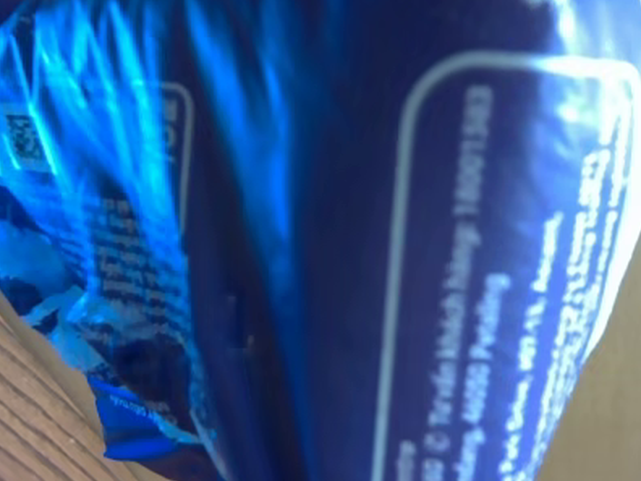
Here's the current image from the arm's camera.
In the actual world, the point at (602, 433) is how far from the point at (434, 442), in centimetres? 34.3 centimetres
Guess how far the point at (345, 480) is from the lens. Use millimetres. 63 millimetres
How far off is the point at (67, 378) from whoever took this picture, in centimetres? 29.7 centimetres
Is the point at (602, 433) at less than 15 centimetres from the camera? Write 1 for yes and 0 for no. 0
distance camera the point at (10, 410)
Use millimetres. 261 millimetres
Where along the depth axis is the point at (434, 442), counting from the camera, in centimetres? 5.5 centimetres
